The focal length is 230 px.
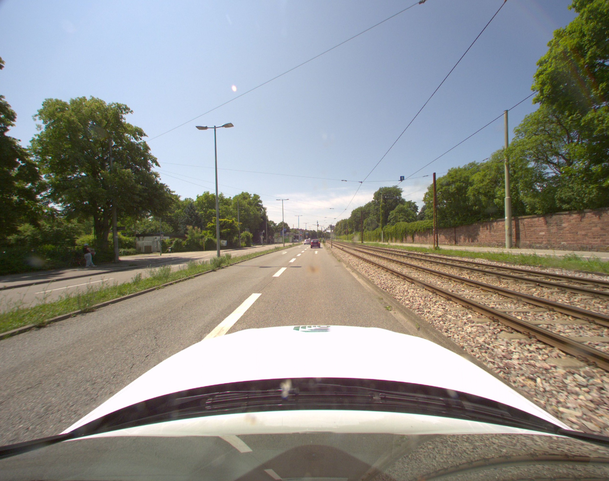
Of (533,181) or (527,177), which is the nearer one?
(527,177)

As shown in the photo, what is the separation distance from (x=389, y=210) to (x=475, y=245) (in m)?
36.1

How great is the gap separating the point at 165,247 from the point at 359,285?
132ft

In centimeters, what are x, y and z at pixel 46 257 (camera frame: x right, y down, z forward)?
(-1757, 123, 1526)

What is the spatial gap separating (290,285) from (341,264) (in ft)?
20.4

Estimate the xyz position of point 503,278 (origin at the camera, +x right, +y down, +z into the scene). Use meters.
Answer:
(6.24, 1.23, 7.29)

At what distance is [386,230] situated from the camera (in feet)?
155

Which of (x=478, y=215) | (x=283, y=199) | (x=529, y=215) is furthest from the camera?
(x=283, y=199)

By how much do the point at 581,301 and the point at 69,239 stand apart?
170ft

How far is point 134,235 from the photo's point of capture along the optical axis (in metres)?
41.2

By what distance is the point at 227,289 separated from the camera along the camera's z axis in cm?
704

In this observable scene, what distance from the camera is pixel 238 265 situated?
13.9m

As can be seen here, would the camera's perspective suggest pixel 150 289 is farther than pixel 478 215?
No

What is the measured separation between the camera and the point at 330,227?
115 ft

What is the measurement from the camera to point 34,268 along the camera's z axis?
565 inches

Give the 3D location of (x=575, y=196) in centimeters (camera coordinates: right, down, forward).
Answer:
(1529, -242, 1307)

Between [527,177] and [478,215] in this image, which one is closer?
[527,177]

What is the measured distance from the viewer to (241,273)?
10.4 meters

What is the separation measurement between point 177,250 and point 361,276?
3767 cm

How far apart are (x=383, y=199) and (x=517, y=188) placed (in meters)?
40.6

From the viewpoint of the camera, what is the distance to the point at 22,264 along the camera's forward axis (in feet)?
45.4

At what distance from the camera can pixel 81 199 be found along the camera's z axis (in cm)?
1717

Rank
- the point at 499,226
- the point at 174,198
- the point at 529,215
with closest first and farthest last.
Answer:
1. the point at 529,215
2. the point at 499,226
3. the point at 174,198
